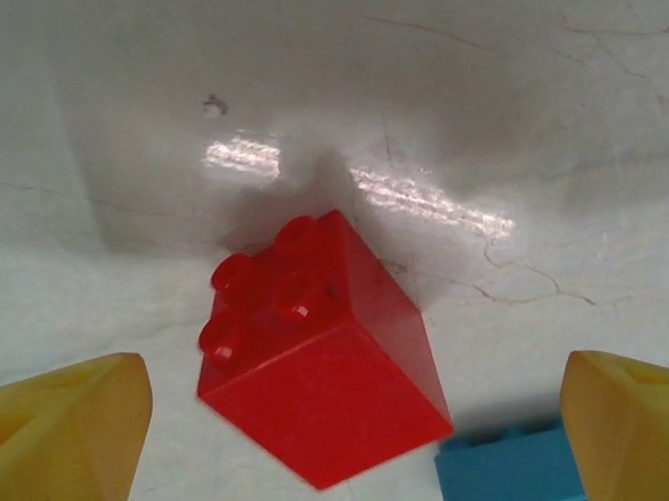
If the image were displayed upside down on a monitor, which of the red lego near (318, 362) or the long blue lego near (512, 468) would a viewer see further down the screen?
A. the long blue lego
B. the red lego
B

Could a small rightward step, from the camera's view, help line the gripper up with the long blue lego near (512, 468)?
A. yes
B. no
A

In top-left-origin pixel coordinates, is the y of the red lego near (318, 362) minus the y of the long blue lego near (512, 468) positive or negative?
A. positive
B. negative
B

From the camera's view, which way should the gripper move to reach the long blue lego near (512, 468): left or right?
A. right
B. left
A

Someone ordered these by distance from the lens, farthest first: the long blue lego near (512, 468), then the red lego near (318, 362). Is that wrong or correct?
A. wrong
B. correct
B

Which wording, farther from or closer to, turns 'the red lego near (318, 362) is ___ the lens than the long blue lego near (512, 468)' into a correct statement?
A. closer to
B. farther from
A

